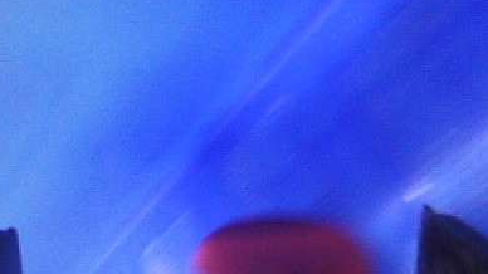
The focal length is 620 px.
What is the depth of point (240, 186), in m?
0.181
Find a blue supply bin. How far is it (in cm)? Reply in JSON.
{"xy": [111, 37], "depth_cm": 12.9}
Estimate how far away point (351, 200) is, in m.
0.152
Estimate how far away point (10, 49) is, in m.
0.119
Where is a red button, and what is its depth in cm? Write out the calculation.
Location: (283, 269)
Edge pixels: (196, 270), (369, 270)
Apparent size = 369 - 196 = 173 px
Actual size ≈ 3.7 cm
Depth = focal length × actual size / apparent size = 620 × 3.7 / 173 = 13.3 cm
